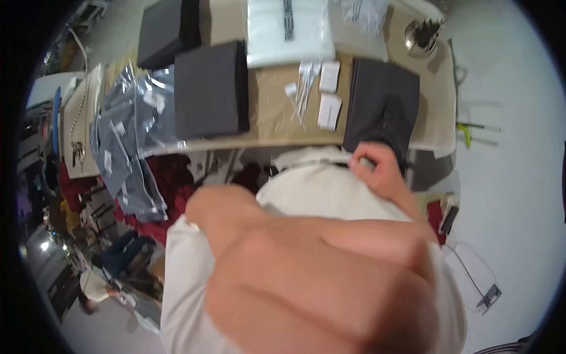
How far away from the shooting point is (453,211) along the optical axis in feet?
2.21

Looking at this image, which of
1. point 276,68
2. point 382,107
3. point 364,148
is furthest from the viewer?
point 276,68

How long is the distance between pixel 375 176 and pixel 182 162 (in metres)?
0.95

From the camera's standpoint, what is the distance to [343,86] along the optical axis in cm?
55.1

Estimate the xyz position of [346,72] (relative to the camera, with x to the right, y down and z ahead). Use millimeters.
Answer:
(210, -361, 530)

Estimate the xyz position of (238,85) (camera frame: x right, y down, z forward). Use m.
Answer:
(-0.148, -0.296, 0.529)

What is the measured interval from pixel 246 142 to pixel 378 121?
1.500ft

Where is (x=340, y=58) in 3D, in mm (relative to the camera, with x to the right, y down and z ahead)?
(191, -417, 521)

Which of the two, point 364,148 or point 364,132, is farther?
point 364,132

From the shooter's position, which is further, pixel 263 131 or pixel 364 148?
pixel 263 131

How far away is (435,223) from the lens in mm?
723

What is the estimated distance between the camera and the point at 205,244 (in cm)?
11.8

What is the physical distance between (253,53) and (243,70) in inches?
3.06

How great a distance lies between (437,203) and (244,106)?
1.05 m

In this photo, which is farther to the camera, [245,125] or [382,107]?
[245,125]

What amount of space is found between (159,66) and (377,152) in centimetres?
80.3

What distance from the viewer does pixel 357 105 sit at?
49.2 centimetres

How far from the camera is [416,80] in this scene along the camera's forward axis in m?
0.42

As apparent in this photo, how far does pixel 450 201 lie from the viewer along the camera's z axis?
2.136 ft

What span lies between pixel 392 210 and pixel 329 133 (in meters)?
0.41

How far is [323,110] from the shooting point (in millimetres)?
583

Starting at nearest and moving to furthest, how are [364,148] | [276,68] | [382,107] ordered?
1. [364,148]
2. [382,107]
3. [276,68]

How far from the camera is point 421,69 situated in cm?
46.7
